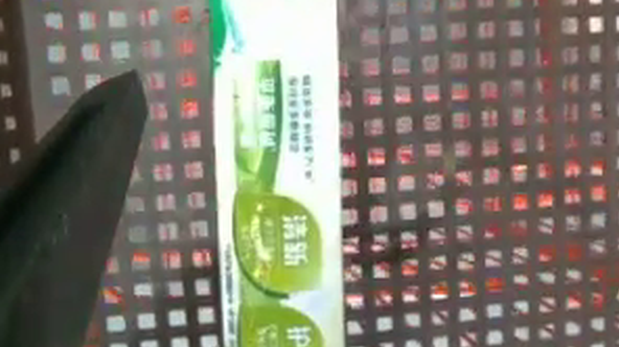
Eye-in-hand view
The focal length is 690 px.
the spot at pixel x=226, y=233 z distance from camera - 20.1 cm.
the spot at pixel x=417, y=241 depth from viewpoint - 26.3 cm.
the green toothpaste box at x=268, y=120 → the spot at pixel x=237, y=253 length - 4.0 cm.
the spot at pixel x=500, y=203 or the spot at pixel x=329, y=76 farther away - The spot at pixel x=500, y=203.
